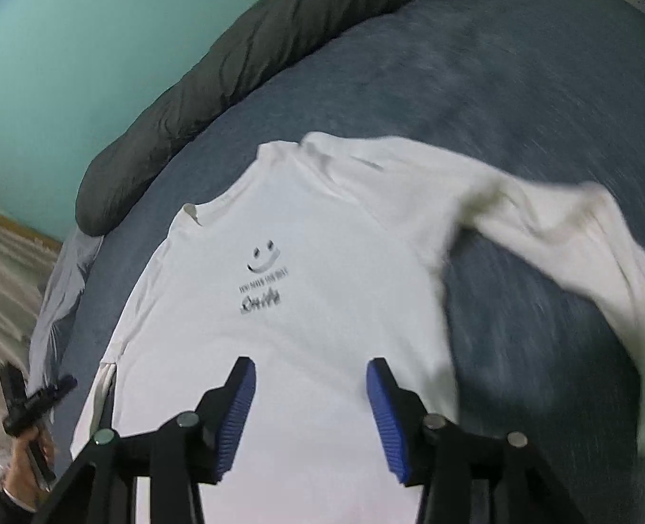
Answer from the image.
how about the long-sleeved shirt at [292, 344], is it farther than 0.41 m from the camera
no
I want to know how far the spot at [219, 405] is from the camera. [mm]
approximately 83 mm
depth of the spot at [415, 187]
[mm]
approximately 226 mm
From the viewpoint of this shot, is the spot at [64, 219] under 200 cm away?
yes
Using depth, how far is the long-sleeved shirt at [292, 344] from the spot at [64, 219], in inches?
approximately 72 in
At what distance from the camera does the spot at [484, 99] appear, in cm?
approximately 23 cm
